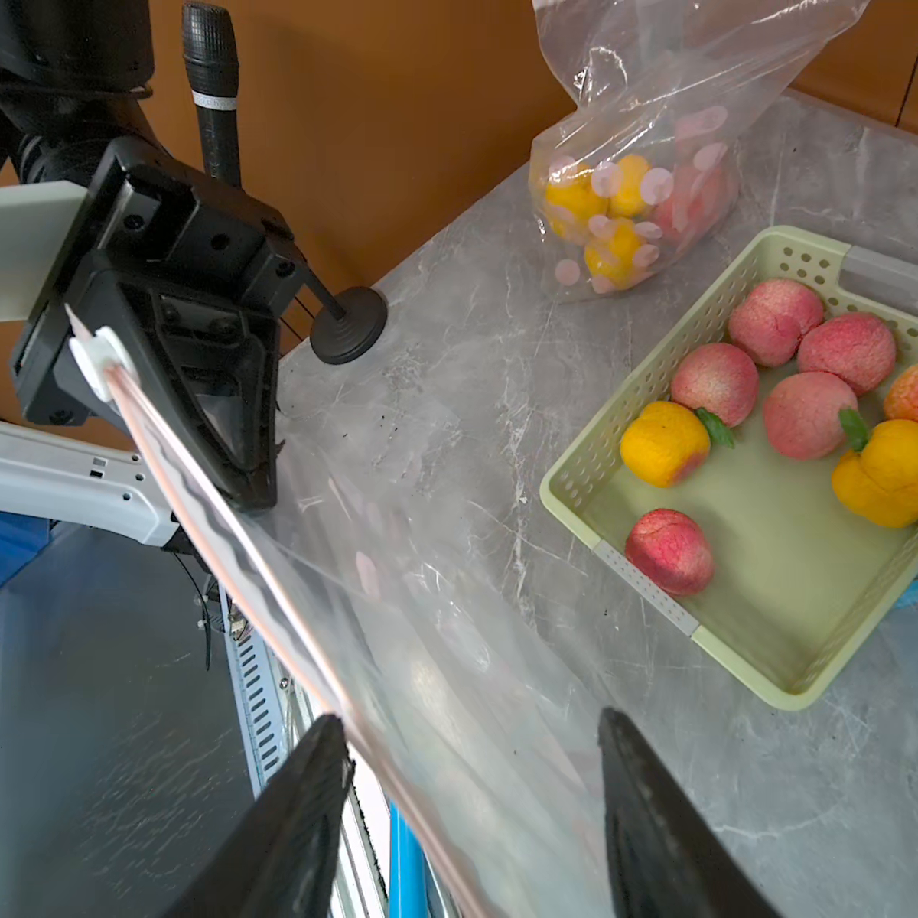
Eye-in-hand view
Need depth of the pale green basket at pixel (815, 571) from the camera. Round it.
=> 38 centimeters
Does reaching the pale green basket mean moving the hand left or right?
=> right
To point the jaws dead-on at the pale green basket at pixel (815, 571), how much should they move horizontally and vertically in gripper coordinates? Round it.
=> 25 centimeters to the right and 16 centimeters down
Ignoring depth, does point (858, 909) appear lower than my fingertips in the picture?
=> yes
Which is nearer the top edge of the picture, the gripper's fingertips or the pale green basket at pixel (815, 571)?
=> the pale green basket at pixel (815, 571)
